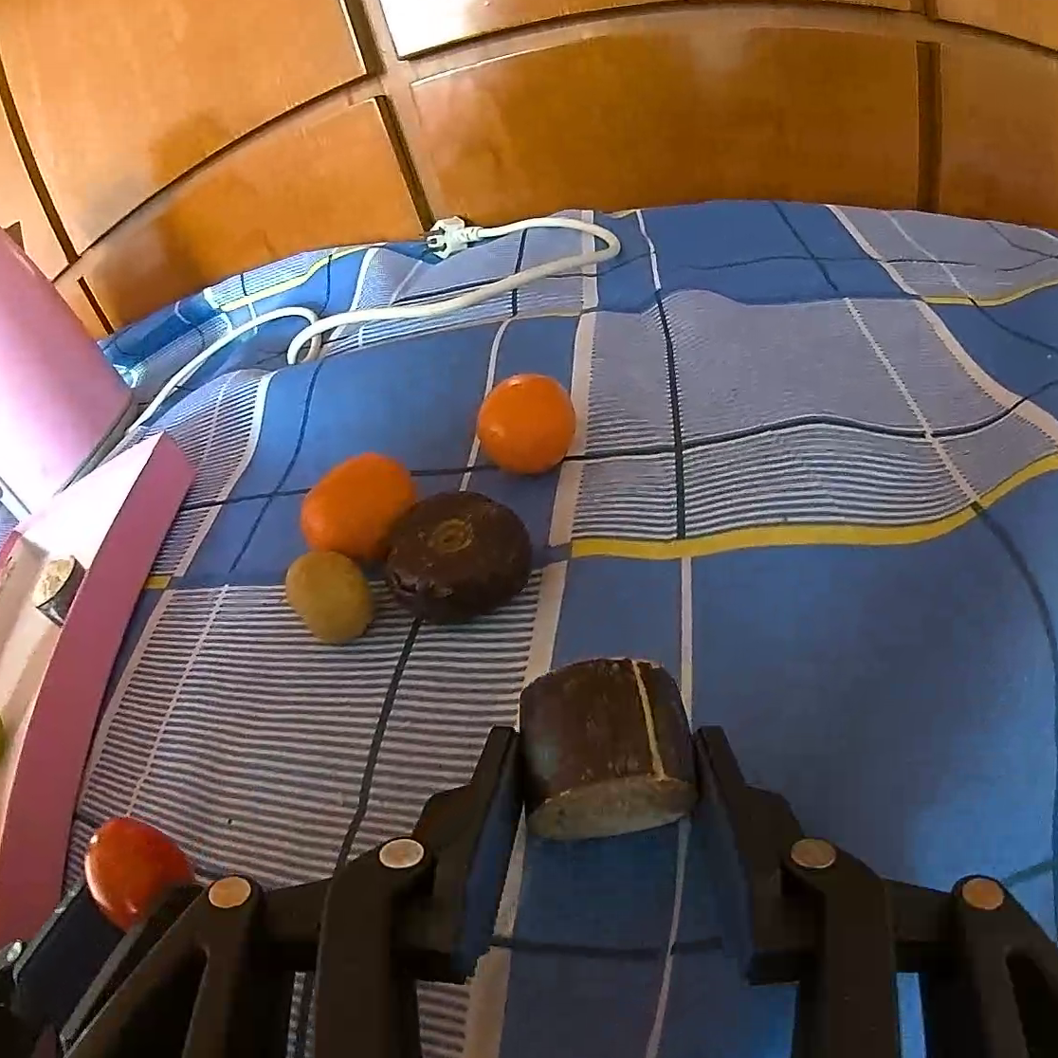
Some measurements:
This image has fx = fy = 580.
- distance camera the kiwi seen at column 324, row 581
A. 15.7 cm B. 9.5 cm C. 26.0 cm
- A. 15.7 cm
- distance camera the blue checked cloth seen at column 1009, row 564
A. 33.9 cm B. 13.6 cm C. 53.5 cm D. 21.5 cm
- B. 13.6 cm
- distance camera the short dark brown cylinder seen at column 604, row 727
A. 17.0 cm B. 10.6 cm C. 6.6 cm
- B. 10.6 cm
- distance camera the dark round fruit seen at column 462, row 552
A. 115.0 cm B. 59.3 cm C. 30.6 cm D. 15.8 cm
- D. 15.8 cm
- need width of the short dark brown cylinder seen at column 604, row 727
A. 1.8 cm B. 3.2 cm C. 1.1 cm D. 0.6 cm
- B. 3.2 cm
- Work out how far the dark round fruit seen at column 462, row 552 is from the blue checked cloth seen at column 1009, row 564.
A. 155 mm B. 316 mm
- A. 155 mm
